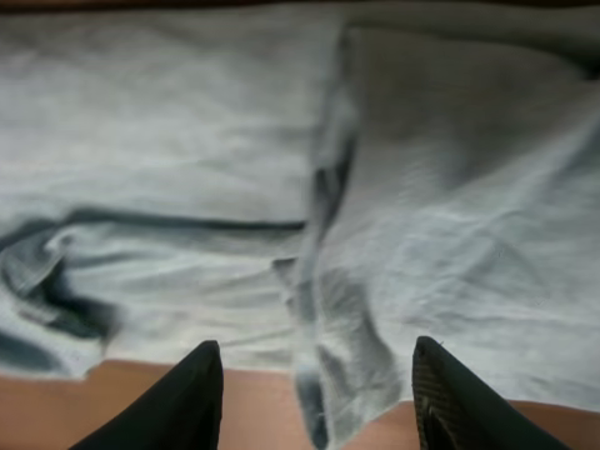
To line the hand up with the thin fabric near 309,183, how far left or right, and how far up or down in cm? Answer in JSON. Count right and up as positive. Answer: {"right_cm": -0.2, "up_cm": 2.5}
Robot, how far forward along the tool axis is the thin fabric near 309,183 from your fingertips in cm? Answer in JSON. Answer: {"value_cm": 6.4}
